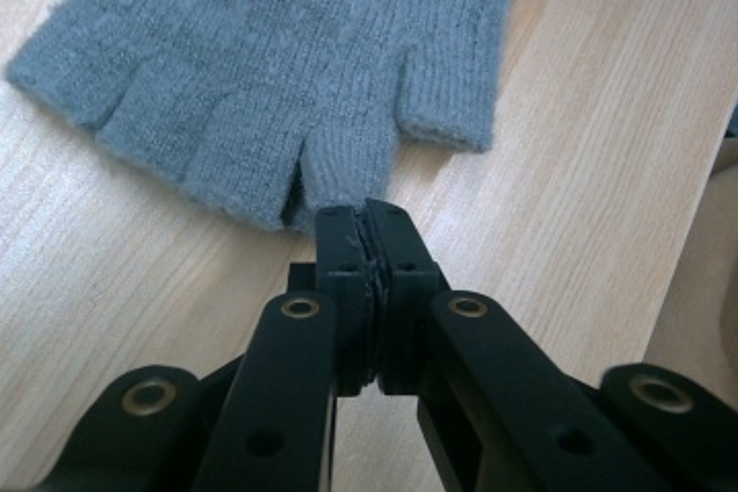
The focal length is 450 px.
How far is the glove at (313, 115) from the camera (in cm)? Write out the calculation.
Actual span ≈ 11.5 cm
Edge pixels: (64, 115), (492, 115)
Span in pixels = 492 - 64 = 428 px
Depth = focal length * actual span / span in pixels = 450 * 11.5 / 428 = 12.1 cm
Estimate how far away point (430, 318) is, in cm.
7.6
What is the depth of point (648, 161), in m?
0.154
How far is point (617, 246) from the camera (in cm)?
14.7
